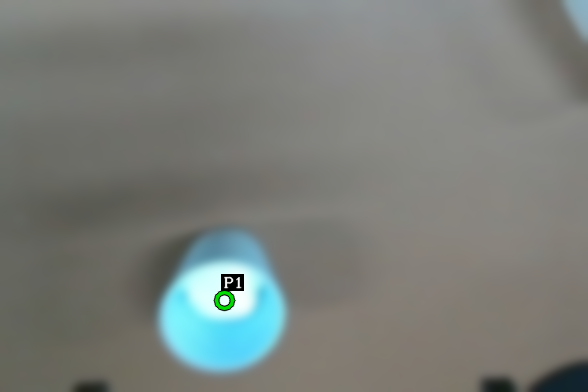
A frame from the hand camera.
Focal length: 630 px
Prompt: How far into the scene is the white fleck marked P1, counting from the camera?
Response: Approximately 0.441 meters

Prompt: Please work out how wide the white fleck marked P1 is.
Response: Approximately 0.054 meters

